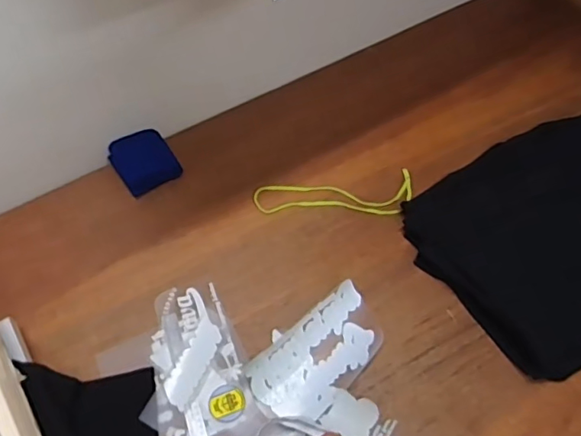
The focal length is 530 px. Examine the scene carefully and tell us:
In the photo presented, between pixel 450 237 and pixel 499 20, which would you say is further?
pixel 499 20

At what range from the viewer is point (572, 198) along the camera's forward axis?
3.194 feet

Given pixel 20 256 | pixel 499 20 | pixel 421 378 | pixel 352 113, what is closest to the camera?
pixel 421 378

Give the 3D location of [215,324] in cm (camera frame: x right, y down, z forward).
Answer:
(-12.4, 17.7, 88.1)

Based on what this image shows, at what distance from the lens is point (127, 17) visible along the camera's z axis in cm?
92.0

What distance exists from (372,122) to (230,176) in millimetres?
335

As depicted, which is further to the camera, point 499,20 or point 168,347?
point 499,20

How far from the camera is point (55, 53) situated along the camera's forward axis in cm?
91.4

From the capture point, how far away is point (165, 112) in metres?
1.047

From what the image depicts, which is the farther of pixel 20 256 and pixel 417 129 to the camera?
pixel 417 129

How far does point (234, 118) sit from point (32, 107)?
379 millimetres

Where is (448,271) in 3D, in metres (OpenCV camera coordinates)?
(0.274, 0.093, 0.921)

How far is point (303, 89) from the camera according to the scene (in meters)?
1.170

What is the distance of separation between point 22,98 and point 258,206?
0.454 metres

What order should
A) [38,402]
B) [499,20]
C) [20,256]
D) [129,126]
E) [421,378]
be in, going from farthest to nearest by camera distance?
[499,20] → [129,126] → [20,256] → [421,378] → [38,402]

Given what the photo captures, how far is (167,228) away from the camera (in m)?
0.981

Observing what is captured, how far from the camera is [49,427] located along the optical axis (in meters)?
0.686

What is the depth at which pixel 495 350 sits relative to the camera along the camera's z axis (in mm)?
874

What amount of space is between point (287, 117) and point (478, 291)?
1.692 feet

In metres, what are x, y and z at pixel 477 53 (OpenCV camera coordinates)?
(0.468, -0.413, 1.326)

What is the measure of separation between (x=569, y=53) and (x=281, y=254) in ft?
2.770

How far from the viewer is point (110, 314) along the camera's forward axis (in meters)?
0.888

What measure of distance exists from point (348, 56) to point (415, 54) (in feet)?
0.585
